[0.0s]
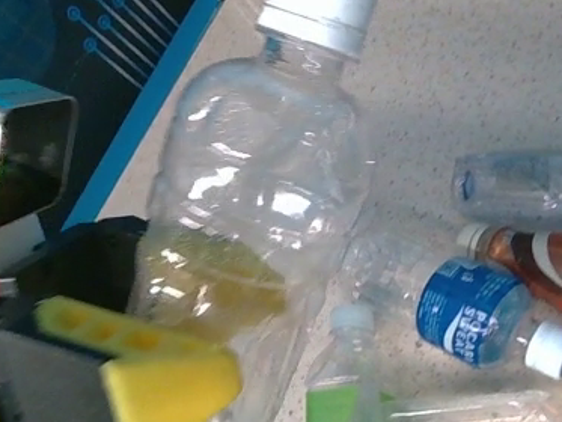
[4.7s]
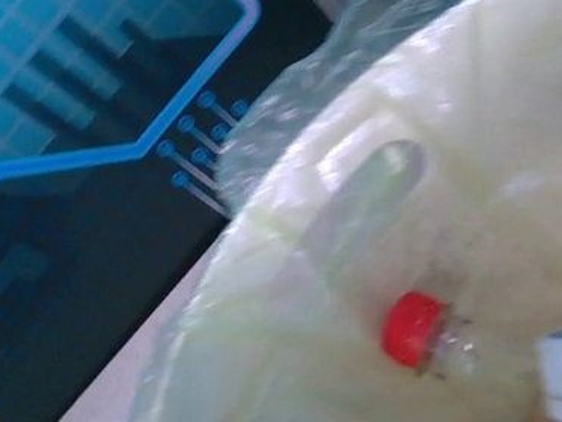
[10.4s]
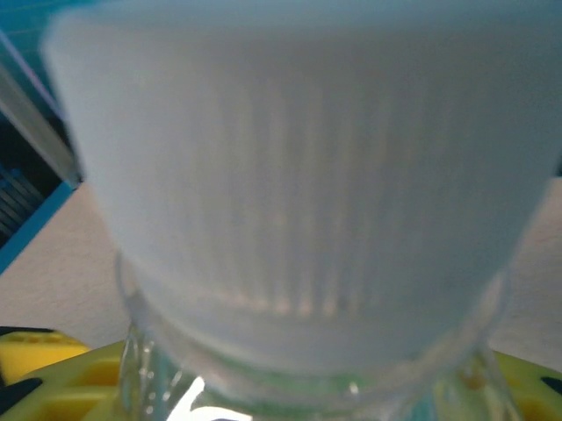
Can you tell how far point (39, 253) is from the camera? 0.710 meters.
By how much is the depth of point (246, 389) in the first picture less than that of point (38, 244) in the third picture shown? 0.543 meters.
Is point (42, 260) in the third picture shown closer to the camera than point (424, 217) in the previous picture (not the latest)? No.
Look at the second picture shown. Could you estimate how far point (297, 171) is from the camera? 0.206 meters.
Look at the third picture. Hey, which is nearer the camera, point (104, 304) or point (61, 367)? Point (61, 367).
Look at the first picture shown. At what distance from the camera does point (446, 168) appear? 0.488 meters.
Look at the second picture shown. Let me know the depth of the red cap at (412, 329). 0.234 meters.
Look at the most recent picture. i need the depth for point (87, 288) 0.619 meters.
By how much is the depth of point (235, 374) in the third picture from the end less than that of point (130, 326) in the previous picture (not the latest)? 0.575 meters.
